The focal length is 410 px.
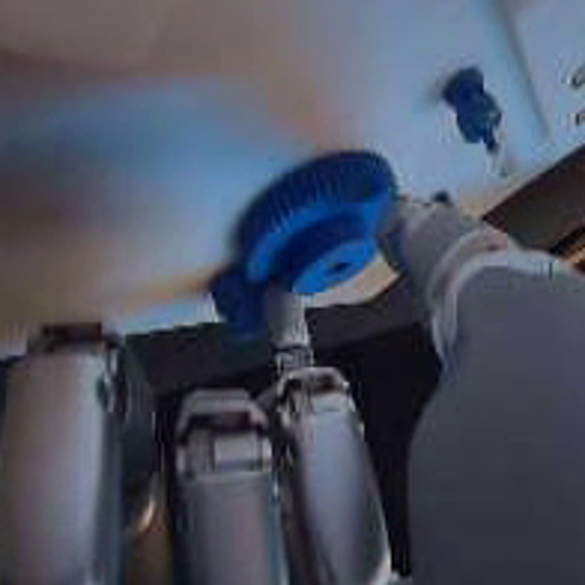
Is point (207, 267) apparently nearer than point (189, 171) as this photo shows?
No

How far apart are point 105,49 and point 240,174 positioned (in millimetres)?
53

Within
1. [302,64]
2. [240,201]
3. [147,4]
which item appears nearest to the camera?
[147,4]

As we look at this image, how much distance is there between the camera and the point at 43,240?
9.8 cm

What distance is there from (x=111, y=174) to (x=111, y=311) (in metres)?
0.07

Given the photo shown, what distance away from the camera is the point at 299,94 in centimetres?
9.6

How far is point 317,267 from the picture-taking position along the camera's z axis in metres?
0.14

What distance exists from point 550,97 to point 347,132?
3.02 inches

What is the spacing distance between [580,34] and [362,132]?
2.83 inches

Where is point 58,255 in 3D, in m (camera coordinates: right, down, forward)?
(-0.066, -0.009, 0.106)

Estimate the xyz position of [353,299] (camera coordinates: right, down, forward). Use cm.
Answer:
(4.5, 0.4, 29.7)

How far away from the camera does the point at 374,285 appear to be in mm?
281

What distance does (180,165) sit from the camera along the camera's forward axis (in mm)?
100

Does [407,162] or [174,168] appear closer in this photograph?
[174,168]

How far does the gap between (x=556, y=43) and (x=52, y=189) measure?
13.4 cm

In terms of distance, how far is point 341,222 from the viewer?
13.2 centimetres

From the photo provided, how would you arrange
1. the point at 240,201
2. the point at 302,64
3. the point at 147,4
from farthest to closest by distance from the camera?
1. the point at 240,201
2. the point at 302,64
3. the point at 147,4

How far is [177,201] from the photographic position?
0.11 m

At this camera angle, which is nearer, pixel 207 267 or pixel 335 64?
pixel 335 64

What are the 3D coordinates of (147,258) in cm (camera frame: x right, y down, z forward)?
(-4.7, -0.9, 12.9)

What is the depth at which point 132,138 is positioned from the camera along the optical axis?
86 millimetres

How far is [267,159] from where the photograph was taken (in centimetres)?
11.4
